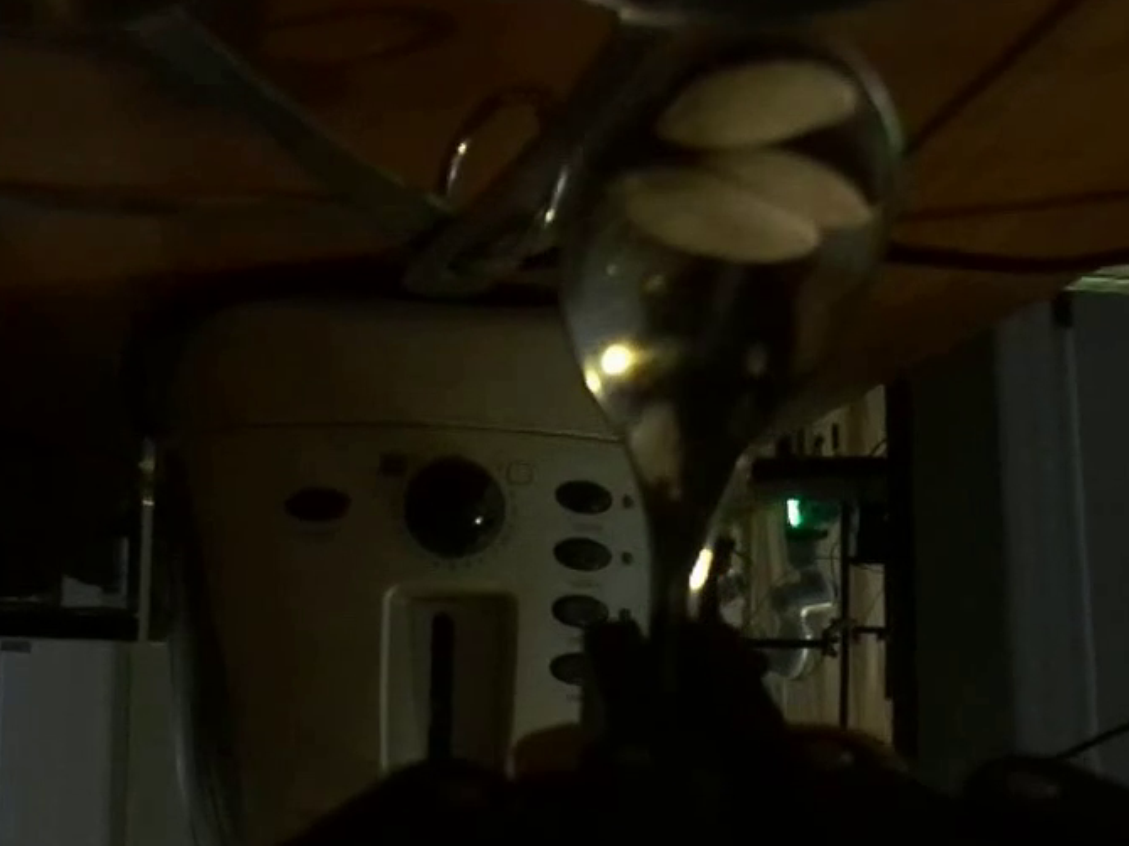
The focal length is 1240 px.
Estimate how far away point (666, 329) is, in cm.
13.5
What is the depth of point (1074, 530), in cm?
206.9
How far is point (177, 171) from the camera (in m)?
0.26
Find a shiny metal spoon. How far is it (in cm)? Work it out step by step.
Position in the image: (686, 324)
Opposite edges: (565, 247), (797, 366)
Size in pixels = sqrt((797 - 565)**2 + (366 - 247)**2) = 261 px
True size ~ 2.9 cm
Distance from the camera = focal length * true size / size in pixels = 1240 * 2.9 / 261 = 13.8 cm
